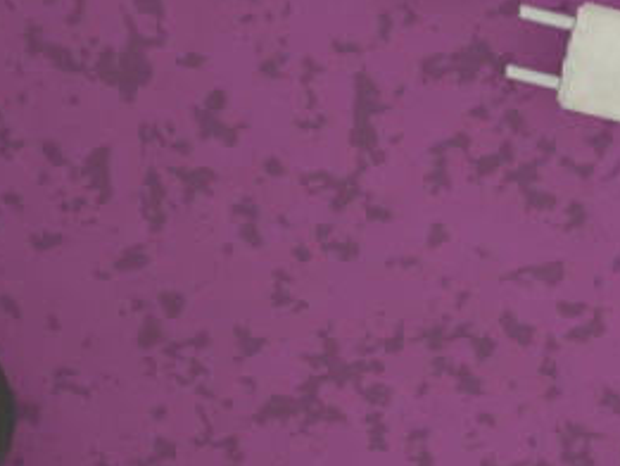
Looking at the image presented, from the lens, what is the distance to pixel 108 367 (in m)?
0.389

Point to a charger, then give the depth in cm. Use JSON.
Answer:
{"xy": [604, 63], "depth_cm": 31.2}

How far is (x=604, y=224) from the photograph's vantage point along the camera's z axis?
0.340 meters

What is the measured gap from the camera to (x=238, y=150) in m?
0.357

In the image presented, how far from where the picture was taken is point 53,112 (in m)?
0.365
